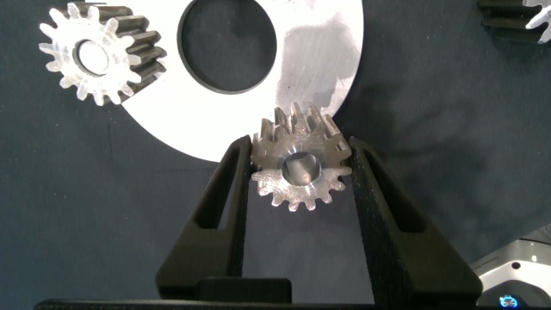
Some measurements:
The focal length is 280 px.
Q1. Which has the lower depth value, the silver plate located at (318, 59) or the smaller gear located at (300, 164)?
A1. smaller gear

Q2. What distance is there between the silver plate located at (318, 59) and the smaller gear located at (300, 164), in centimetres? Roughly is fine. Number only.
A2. 6

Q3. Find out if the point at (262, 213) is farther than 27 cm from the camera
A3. no

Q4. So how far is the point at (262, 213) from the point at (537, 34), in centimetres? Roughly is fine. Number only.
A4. 18

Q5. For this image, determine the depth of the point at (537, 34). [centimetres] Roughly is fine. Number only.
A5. 12

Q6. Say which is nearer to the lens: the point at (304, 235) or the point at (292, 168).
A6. point at (292, 168)

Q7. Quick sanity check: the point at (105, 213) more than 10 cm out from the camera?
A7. yes

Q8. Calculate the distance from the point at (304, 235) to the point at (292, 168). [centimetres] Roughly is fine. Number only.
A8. 11

